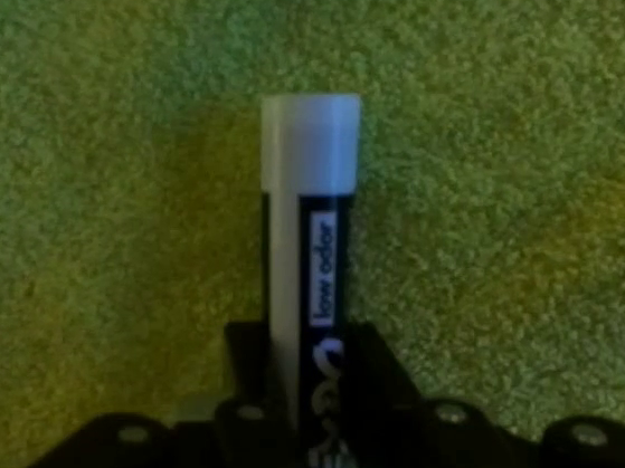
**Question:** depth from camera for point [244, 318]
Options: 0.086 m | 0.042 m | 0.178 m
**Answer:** 0.178 m

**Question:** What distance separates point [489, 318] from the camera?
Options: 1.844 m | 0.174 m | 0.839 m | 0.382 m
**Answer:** 0.174 m

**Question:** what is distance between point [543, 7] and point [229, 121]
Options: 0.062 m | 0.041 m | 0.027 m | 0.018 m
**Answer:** 0.062 m

